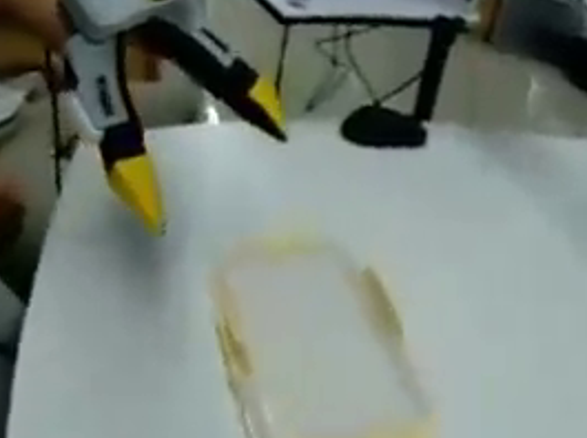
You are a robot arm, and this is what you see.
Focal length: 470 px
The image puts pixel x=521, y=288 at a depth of 345mm.
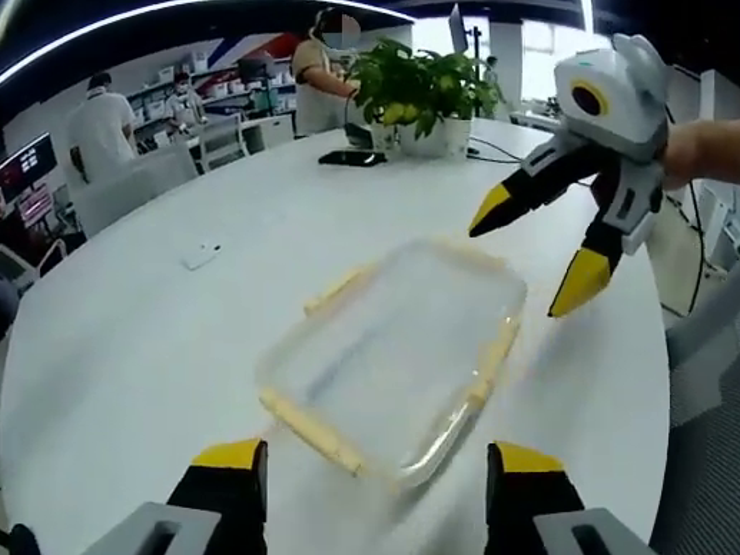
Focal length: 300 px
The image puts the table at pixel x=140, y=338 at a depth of 269mm.
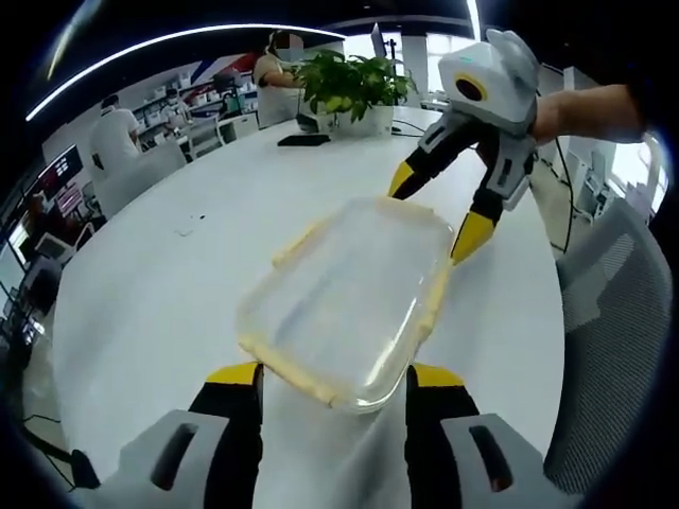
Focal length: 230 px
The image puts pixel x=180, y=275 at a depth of 259mm.
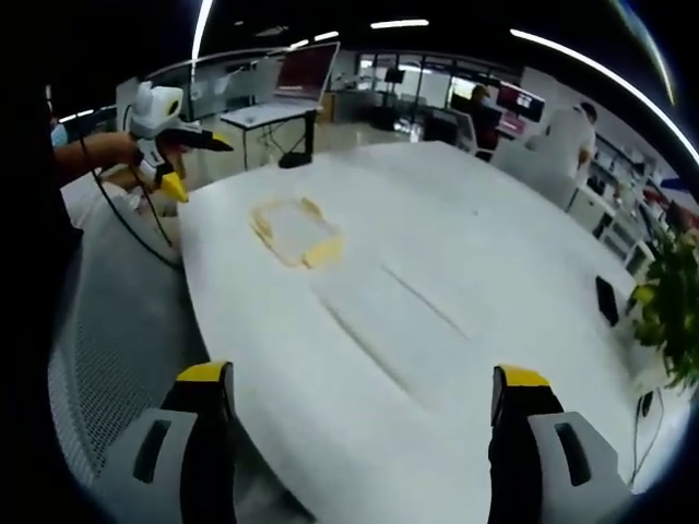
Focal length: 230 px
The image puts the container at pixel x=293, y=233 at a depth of 377mm.
